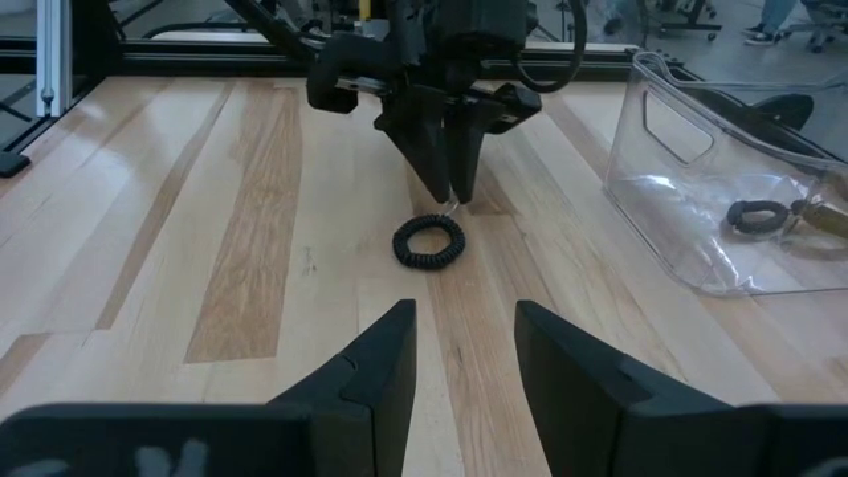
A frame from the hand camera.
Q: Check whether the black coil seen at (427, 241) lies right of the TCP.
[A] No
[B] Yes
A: A
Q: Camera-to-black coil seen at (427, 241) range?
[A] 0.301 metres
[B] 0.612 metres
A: A
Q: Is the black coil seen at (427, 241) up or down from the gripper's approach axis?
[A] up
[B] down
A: B
